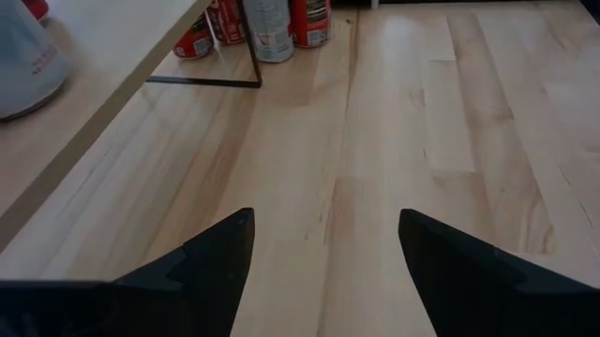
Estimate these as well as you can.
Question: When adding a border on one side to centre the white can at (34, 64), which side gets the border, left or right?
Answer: left

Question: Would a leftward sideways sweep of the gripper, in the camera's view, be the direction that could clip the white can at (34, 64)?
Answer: yes

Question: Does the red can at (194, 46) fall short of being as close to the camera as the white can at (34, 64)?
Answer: yes

